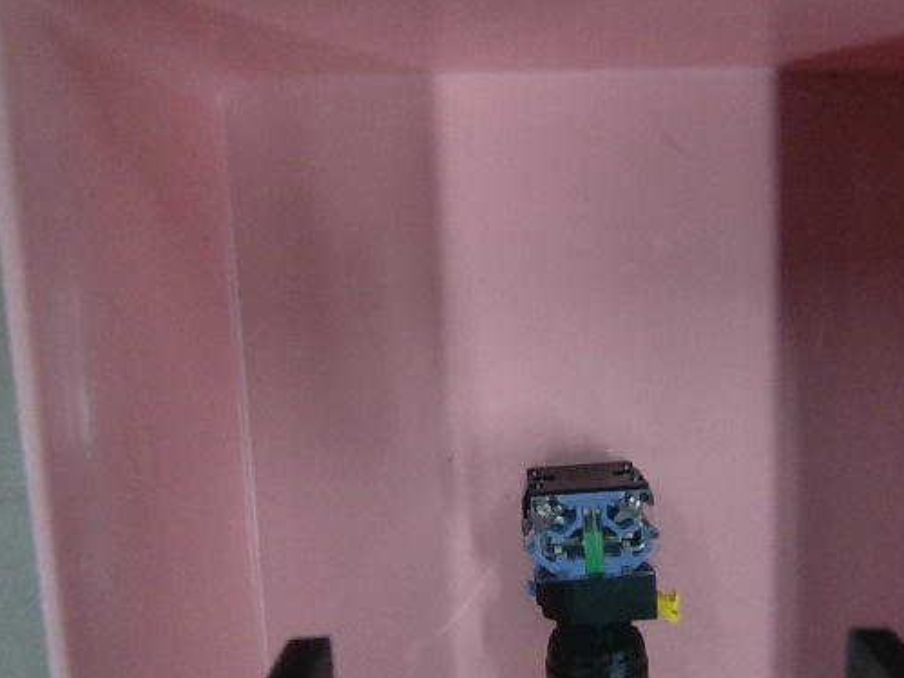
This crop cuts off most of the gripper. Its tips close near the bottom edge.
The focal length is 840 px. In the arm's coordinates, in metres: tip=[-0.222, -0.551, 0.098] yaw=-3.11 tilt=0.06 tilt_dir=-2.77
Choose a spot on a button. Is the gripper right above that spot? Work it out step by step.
Button: pixel (595, 617)
Spot straight below the gripper: (554, 544)
Offset right in the image ≈ 0.010 m
Offset up in the image ≈ -0.020 m
Image right, in the arm's axes = (cos(yaw), sin(yaw)) = (cos(-3.11), sin(-3.11)) = (-1.000, -0.032)
Image up, in the arm's axes = (-sin(yaw), cos(yaw)) = (0.032, -1.000)
Move = offset right × image right + offset up × image up = 0.010 × (-1.000, -0.032) + (-0.020) × (0.032, -1.000) = (-0.011, 0.020) m
New position = tip + move = (-0.222, -0.551) + (-0.011, 0.020) = (-0.233, -0.531) m
Length of the move = √((-0.011)² + 0.020²) = 0.023 m
Lined up (within 0.02 m)? 0.023 ≥ 0.02, so no
